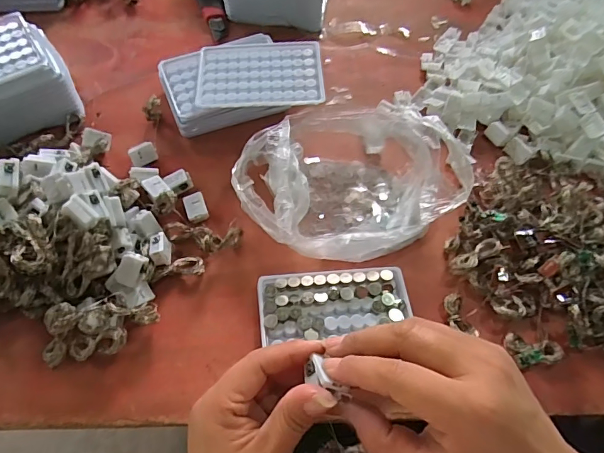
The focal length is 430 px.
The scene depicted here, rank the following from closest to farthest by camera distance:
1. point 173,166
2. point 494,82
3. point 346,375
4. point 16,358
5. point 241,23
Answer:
point 346,375 → point 16,358 → point 173,166 → point 494,82 → point 241,23

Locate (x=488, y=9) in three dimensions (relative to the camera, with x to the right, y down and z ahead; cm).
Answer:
(25.6, -29.9, 61.1)

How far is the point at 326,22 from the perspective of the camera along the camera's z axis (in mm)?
585

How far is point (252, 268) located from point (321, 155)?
0.491 ft

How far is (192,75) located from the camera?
0.46 m

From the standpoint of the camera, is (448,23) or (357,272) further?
(448,23)

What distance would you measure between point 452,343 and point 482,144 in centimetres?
33.4

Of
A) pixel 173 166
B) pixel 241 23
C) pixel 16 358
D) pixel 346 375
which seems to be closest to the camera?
pixel 346 375

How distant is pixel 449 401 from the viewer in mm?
209

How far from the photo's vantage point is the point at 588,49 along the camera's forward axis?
50.4 cm

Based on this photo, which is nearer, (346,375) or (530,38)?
(346,375)

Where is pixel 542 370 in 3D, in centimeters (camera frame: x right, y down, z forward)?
(20.0, 12.1, 37.3)

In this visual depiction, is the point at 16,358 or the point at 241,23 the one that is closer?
the point at 16,358

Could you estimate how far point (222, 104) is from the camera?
0.43 meters

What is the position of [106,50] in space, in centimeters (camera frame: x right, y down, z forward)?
(-25.0, -22.4, 53.7)

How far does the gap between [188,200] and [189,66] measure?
15.7 centimetres

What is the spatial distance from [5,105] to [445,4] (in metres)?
0.57

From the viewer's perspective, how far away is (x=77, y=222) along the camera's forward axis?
32.8cm

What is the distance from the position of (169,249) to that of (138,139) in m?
0.15

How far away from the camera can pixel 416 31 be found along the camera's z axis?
59.1cm

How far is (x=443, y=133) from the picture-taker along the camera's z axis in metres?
0.42

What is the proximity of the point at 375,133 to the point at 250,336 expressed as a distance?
25.3 centimetres

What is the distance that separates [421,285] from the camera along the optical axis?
40.6 cm
